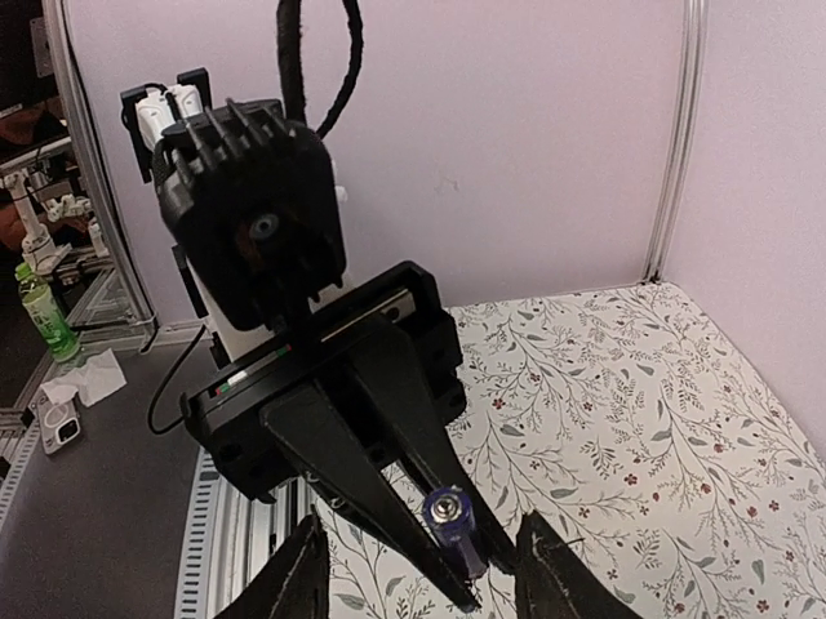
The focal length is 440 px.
Question: Which direction, up or down in its own view, must the hand go to point right at the battery?
Answer: Up.

Question: Which side of the fingers is the battery on, and how far over?
Answer: Right: 0.2 inches.

